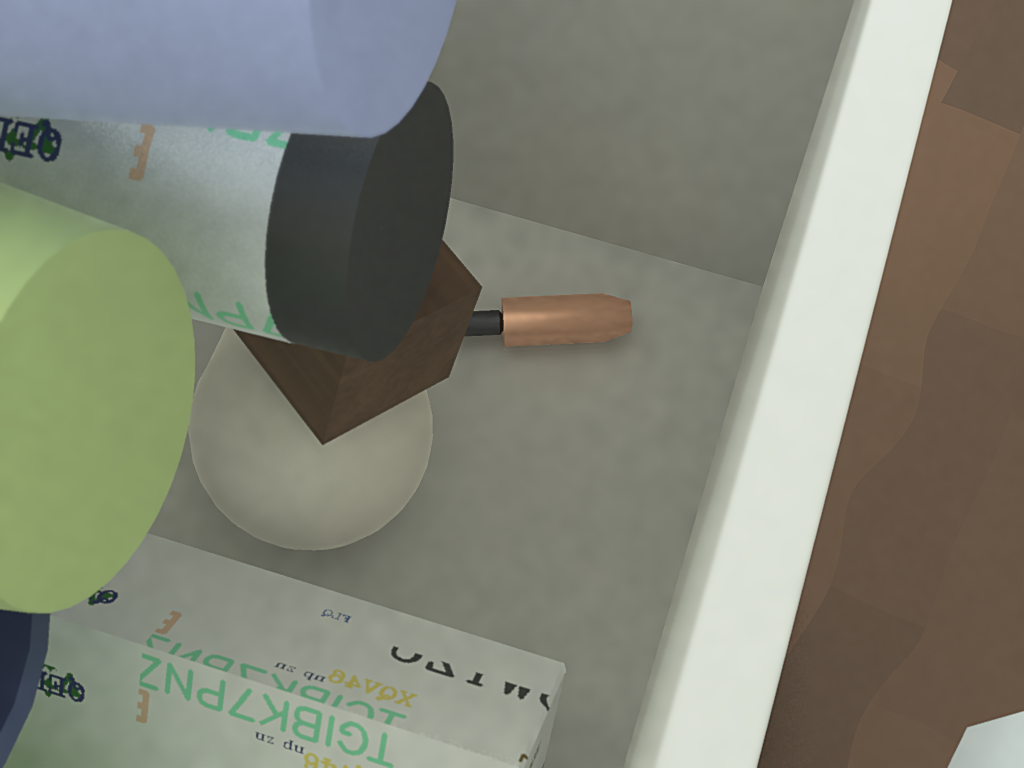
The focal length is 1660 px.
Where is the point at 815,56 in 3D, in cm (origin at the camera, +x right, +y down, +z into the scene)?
(6.3, -6.8, 34.5)

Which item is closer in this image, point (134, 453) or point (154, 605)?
point (134, 453)

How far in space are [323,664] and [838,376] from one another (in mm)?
173

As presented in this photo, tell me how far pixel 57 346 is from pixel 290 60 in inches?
2.24

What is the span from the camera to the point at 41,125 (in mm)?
286

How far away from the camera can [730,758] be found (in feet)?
0.526

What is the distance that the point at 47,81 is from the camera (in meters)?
0.220

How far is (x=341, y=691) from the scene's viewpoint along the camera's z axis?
0.319 meters

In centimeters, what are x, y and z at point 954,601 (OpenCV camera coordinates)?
(10.6, 5.2, 39.8)

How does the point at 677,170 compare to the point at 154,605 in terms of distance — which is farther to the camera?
the point at 677,170

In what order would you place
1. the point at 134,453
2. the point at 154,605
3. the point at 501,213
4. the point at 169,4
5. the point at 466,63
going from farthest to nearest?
the point at 501,213, the point at 466,63, the point at 154,605, the point at 134,453, the point at 169,4

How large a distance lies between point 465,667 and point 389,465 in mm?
52

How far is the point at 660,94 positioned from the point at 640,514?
0.102m

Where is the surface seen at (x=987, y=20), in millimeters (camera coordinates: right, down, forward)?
(136, -104, 474)

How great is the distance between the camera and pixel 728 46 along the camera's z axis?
1.151 feet

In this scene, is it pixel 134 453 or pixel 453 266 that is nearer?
pixel 134 453

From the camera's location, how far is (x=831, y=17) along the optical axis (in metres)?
0.333

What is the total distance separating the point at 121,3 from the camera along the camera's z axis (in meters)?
0.205

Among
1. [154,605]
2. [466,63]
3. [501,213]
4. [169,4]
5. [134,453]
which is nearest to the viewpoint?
[169,4]

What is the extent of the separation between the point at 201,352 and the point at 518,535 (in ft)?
0.308

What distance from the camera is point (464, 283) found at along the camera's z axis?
336mm

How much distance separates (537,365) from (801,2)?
0.125 metres

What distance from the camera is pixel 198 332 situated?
0.423 meters
